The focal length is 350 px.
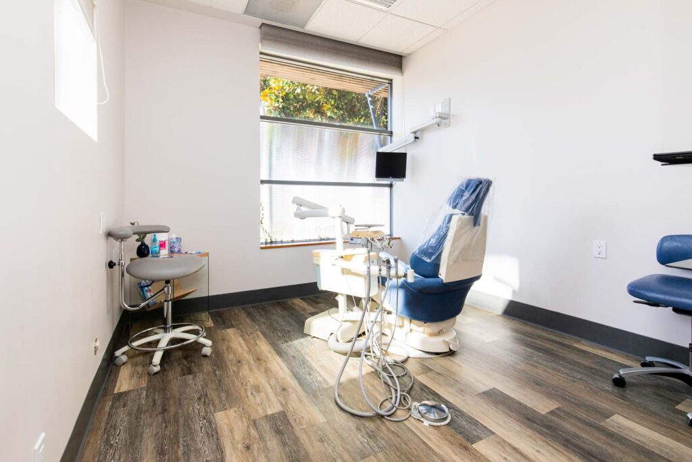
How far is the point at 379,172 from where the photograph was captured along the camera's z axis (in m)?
4.14

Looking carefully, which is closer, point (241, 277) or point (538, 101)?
point (538, 101)

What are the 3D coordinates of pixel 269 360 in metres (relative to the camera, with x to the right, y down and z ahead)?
(-0.50, 0.85, 2.29)

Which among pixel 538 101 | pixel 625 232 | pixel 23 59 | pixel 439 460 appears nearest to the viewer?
pixel 23 59

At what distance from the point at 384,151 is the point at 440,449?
339 cm

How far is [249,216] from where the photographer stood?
3.56 m

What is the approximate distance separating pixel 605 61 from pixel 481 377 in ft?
7.60

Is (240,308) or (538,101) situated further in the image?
(240,308)

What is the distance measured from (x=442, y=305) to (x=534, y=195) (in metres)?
1.36

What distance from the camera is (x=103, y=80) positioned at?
2.01m

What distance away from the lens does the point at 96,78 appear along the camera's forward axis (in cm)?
187

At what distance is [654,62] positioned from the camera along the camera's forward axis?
2.21 metres

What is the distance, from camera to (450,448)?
4.82 feet

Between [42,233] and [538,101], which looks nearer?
[42,233]

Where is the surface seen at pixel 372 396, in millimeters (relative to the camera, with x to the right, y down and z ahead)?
(139, 882, 1861)

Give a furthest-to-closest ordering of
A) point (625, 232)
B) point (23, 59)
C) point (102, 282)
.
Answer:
point (625, 232), point (102, 282), point (23, 59)

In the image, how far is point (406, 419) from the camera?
1.67 m

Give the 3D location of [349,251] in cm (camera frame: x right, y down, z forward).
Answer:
(3, 14, 248)

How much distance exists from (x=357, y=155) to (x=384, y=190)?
602mm

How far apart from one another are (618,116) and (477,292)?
184cm

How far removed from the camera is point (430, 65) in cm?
393

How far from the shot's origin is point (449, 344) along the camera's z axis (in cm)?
238

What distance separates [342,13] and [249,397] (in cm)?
331
